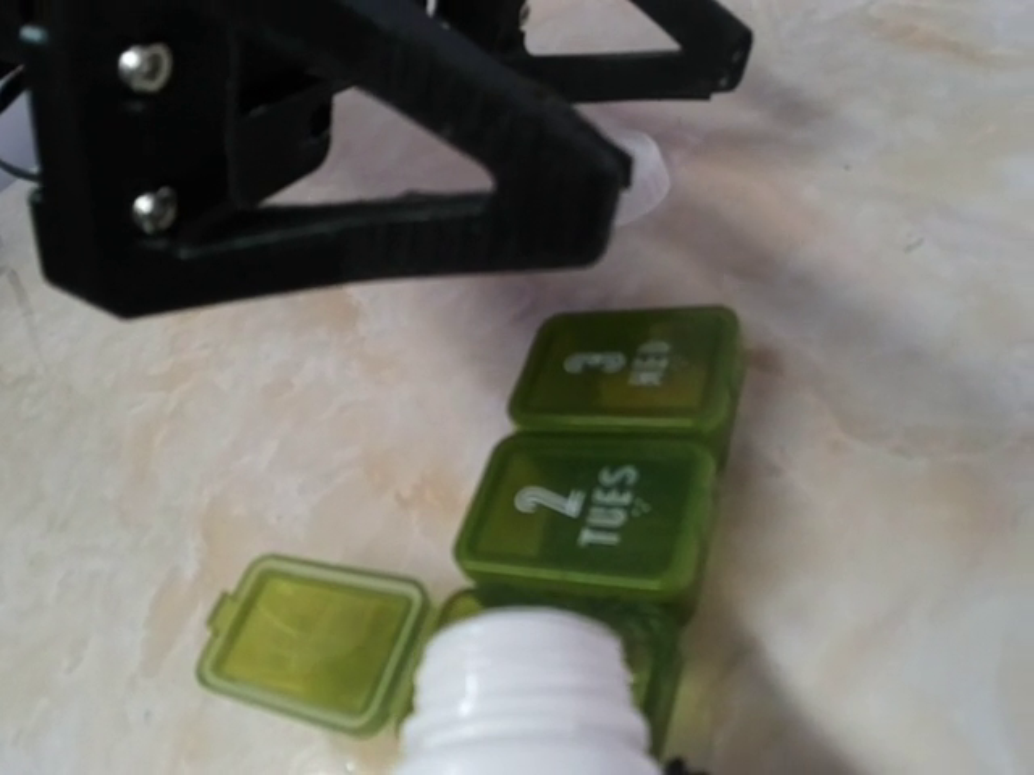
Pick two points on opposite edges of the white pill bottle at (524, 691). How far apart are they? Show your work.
True size ≈ 2.5 cm
Edge pixels: (416, 691), (630, 691)
Size in pixels = 630 - 416 = 214 px
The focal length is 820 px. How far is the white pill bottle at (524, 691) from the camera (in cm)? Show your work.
Distance from the camera = focal length · true size / size in pixels = 820 · 2.5 / 214 = 9.6 cm
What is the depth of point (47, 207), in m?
0.109
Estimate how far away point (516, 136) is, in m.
0.094
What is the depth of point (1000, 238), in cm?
16.2
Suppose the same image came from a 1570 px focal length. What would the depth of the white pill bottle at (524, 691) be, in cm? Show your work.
Distance from the camera = focal length · true size / size in pixels = 1570 · 2.5 / 214 = 18.3 cm
